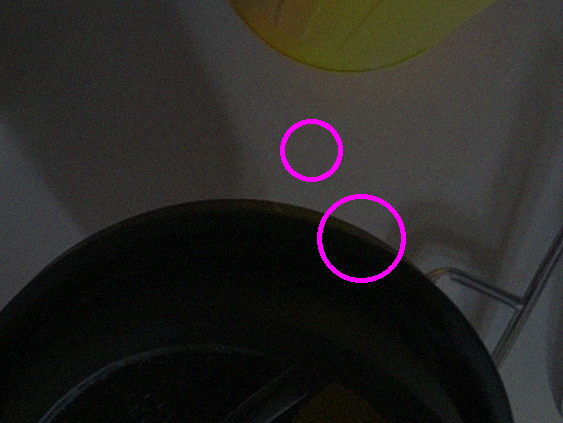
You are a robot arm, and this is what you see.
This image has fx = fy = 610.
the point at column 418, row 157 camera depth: 216 millimeters
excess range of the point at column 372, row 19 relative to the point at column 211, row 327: 75 millimeters
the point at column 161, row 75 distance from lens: 206 millimeters
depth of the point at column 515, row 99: 218 millimeters
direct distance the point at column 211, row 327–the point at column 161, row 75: 148 millimeters
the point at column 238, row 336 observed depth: 75 millimeters
